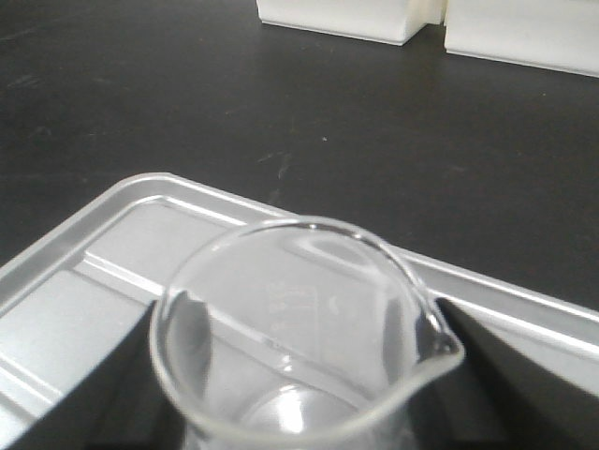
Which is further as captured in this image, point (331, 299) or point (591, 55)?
point (591, 55)

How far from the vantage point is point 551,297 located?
168mm

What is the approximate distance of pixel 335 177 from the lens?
0.235 meters

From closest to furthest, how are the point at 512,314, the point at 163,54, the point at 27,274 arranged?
the point at 512,314 → the point at 27,274 → the point at 163,54

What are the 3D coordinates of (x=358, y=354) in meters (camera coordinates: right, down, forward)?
(0.016, 0.040, 0.128)

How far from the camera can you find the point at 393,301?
113 mm

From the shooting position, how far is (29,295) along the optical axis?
0.584ft

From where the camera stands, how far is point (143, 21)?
0.461 meters

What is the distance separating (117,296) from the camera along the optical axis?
174 millimetres

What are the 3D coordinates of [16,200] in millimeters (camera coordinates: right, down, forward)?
(-140, -5, 231)

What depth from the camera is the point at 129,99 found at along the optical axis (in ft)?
1.044

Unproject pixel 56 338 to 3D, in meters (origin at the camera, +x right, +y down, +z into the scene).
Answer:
(-0.083, 0.044, 0.160)

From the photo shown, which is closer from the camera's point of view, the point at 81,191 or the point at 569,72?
the point at 81,191

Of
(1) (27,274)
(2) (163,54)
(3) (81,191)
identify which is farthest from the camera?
(2) (163,54)

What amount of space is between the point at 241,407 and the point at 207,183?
0.397ft

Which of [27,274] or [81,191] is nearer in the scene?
[27,274]

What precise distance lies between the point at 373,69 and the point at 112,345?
0.856 ft

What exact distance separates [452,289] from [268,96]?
19.2 cm

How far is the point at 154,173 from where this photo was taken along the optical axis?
0.238m

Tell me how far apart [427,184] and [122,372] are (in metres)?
0.178

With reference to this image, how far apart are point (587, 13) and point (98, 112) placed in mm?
305

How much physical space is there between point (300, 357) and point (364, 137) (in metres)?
0.151

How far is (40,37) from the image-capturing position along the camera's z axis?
434 millimetres
